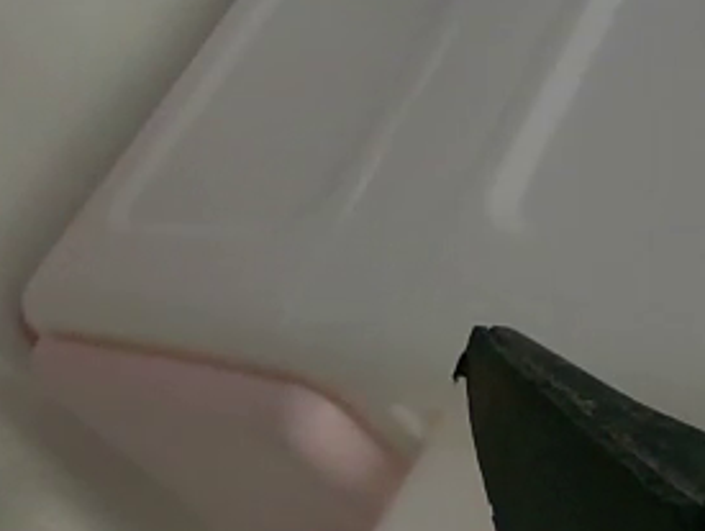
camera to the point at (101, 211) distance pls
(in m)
around 0.453m
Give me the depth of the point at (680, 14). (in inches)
around 12.8in
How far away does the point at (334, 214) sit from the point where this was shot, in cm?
around 34.7cm
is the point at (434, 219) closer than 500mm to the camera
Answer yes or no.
yes
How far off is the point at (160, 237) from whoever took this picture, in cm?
around 40.6cm
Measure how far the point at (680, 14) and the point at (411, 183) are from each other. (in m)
around 0.099m
